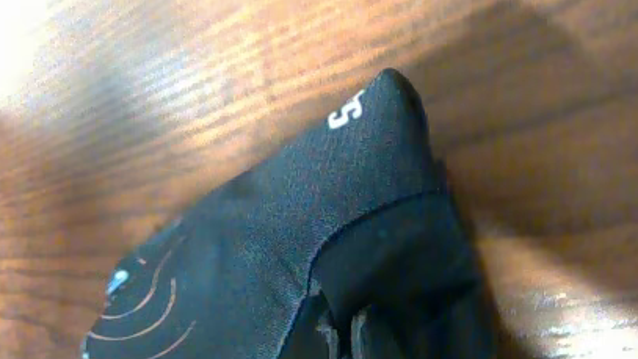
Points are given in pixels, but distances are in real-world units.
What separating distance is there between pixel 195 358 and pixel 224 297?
11.2 centimetres

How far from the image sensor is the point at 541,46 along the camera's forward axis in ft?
0.439

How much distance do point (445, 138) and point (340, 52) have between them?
0.168 ft

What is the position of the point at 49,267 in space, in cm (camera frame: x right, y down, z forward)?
(-15.0, 4.9, 29.2)

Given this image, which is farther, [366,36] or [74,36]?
[74,36]

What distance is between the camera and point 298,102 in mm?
187

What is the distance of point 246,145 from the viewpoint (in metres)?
0.202

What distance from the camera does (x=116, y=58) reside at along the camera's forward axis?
0.870ft

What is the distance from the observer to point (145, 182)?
0.795ft

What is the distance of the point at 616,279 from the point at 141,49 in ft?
0.736

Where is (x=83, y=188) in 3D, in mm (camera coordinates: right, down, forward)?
(-125, 5, 276)

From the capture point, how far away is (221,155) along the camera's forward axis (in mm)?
210

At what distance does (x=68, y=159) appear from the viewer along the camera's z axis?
28.9 cm

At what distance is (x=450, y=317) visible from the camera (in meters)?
0.131

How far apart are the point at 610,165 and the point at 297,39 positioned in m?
0.115

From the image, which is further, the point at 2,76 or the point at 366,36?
the point at 2,76

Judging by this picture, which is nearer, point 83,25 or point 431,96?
point 431,96
